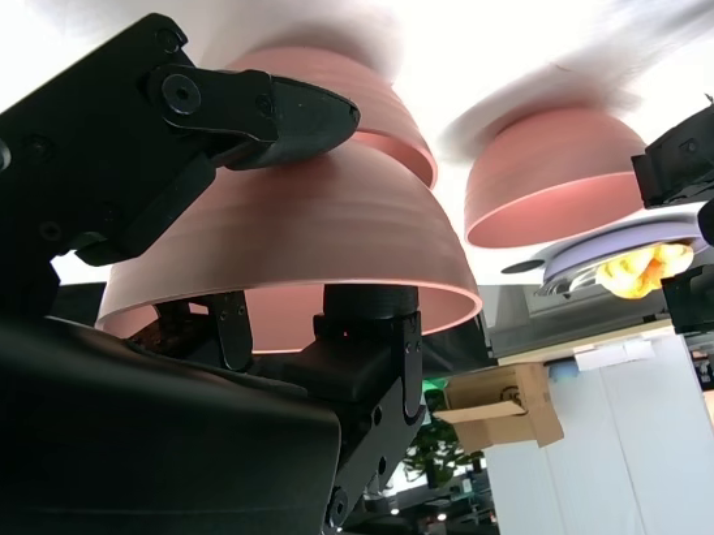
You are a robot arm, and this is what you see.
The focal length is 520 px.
Question: What's the distance from my viewpoint to the spot at (606, 25), in inches?
Answer: Looks like 9.5 inches.

Question: I need to know: is the spot at (47, 277) nearer the camera than the spot at (497, 314) is? (yes/no)
Answer: yes

Question: Check whether the distance from the camera to the spot at (484, 68) exceeds 5 inches. (yes/no)
Answer: yes

Question: How far does the spot at (438, 116) lie from the point of view of this shot, in inches?
Answer: Approximately 11.4 inches.

Question: Which is further off, the spot at (553, 100) or the spot at (525, 331)?
Answer: That's the spot at (525, 331).

Question: Say how far the spot at (47, 277) is from the spot at (484, 68). Answer in inches.
Answer: Somewhere around 9.2 inches.

